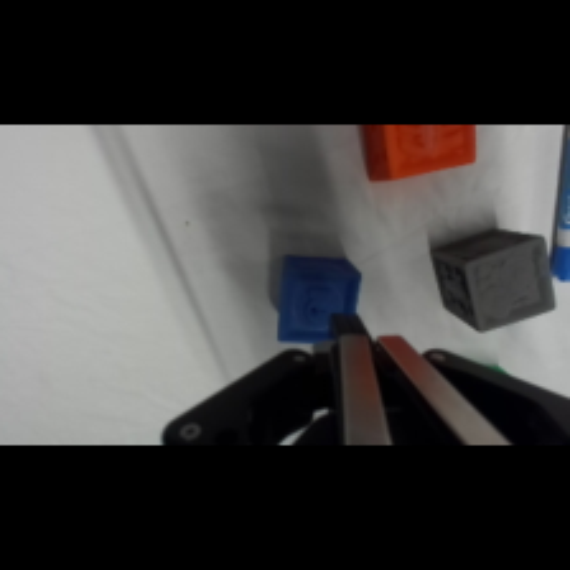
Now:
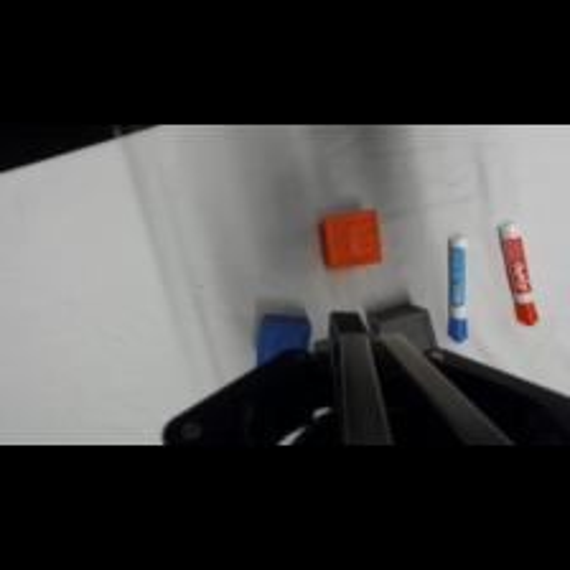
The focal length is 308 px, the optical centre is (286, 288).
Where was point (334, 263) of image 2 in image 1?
[395, 169]
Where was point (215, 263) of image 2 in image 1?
[203, 184]
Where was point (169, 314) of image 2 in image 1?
[146, 265]
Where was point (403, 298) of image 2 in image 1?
[487, 222]
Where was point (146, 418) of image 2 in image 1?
[138, 399]
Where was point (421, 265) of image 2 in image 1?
[519, 168]
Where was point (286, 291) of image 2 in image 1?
[312, 221]
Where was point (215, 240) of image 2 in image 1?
[199, 147]
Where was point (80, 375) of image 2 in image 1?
[42, 352]
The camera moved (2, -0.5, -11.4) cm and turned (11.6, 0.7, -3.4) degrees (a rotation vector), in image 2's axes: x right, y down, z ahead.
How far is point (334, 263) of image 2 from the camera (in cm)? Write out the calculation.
In image 1: (395, 169)
Lens distortion: small
With the camera's turn undone = (395, 169) rotated by (-11.6, -0.7, 3.4) degrees = (390, 243)
Disparity in x = 390 − 334 = 56 px
Pixels from centre = 390 − 286 = 104 px
Depth = (focal length × move right − pixels from centre × move ahead) / disparity = (308 × 2 − 104 × (-11.4)) / 56 = (616 − (-1185.6)) / 56 = 1801.6 / 56 = 32.2 cm
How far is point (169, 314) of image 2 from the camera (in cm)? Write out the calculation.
In image 1: (146, 265)
Lens distortion: small
With the camera's turn undone = (146, 265) rotated by (-11.6, -0.7, 3.4) degrees = (141, 319)
Disparity in x = 141 − 169 = -28 px
Pixels from centre = 141 − 286 = -145 px
Depth = (focal length × move right − pixels from centre × move ahead) / disparity = (308 × 2 − (-145) × (-11.4)) / (-28) = (616 − 1653) / (-28) = -1037 / (-28) = 37.0 cm
